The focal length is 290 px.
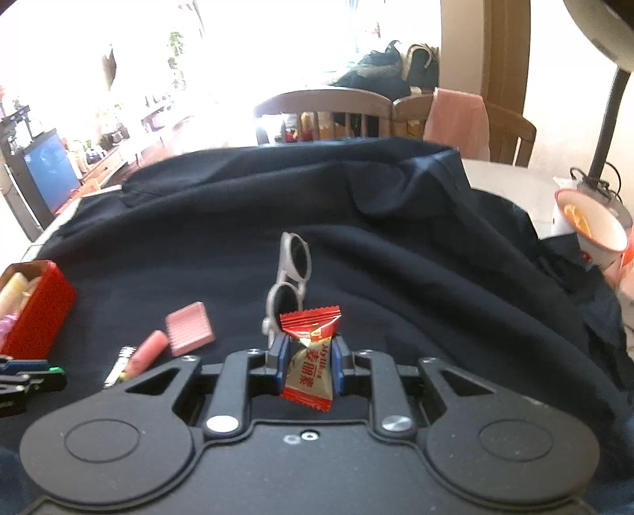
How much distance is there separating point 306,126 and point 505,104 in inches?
56.17

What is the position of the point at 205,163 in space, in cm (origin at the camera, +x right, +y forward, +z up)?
(-16.3, 41.1, 16.6)

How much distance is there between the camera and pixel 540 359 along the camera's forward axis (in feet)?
0.481

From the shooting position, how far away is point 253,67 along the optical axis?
366.5 centimetres

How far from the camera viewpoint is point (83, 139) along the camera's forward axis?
209.3 cm

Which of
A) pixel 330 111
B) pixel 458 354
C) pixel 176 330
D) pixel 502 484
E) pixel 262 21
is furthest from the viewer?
pixel 262 21

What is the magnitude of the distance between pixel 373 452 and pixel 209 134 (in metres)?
3.699

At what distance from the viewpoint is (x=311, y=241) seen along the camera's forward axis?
301mm

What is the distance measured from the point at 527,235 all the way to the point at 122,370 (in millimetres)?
414

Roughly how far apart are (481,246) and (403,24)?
9.733 ft

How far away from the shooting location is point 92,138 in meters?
2.215

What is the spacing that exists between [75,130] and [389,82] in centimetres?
284.3

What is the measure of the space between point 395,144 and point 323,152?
8.5cm

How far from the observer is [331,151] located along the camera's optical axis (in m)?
0.325

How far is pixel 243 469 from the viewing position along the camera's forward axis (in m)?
0.044

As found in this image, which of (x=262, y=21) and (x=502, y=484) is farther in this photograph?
(x=262, y=21)

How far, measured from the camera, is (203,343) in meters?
0.242

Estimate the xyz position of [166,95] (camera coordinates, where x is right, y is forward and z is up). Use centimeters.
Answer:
(-199.0, 315.5, 241.1)

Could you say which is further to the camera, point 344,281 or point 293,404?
point 344,281

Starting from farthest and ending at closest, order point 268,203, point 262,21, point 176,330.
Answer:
1. point 262,21
2. point 268,203
3. point 176,330

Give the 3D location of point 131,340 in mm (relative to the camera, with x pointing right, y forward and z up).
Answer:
(-182, 252, -69)

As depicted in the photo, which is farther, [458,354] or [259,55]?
[259,55]

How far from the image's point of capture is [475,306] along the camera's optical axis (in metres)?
0.191
